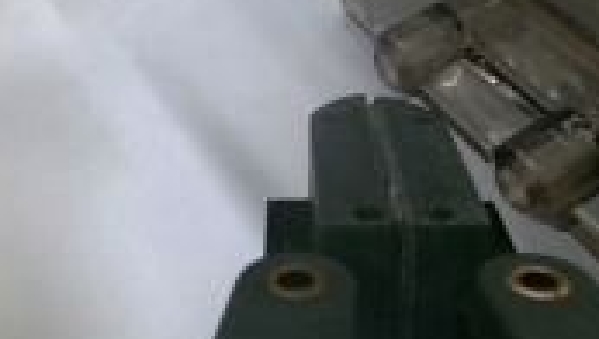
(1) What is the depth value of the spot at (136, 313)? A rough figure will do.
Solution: Close to 19 cm.
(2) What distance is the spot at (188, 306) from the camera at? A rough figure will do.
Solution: The spot at (188, 306) sits about 19 cm away.
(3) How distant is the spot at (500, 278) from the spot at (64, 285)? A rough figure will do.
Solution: I'd say 15 cm.
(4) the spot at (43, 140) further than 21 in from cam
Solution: no
